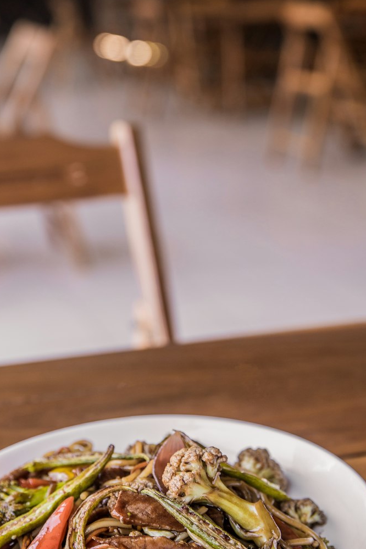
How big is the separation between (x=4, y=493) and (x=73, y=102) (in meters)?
6.52

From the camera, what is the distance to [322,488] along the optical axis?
22.1 inches

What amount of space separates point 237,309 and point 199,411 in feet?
6.31

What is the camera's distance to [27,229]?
3.49 m

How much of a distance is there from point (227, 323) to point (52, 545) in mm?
2061

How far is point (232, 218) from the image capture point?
11.9 ft

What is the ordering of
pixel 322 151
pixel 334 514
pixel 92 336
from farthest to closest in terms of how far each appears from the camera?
pixel 322 151, pixel 92 336, pixel 334 514

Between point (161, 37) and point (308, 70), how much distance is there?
61.1 inches

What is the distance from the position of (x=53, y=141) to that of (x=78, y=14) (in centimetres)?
1019

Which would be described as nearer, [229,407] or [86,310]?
[229,407]

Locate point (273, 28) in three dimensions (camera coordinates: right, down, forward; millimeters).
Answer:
(744, -2026, 7010)

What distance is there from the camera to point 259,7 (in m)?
5.69

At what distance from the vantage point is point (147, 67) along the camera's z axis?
660 cm

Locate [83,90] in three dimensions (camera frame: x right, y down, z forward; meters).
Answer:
(-0.90, -1.67, 7.60)

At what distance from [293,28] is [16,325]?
11.6 feet

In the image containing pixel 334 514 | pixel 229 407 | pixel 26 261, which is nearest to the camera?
pixel 334 514

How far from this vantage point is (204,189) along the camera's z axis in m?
4.07

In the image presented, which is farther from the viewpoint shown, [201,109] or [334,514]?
[201,109]

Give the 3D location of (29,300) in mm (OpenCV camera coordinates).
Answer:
(-505, 85, 2701)

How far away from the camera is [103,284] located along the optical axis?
2853 millimetres

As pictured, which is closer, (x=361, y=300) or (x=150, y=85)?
(x=361, y=300)

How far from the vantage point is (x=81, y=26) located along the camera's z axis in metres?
8.83

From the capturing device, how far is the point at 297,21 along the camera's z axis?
434 cm
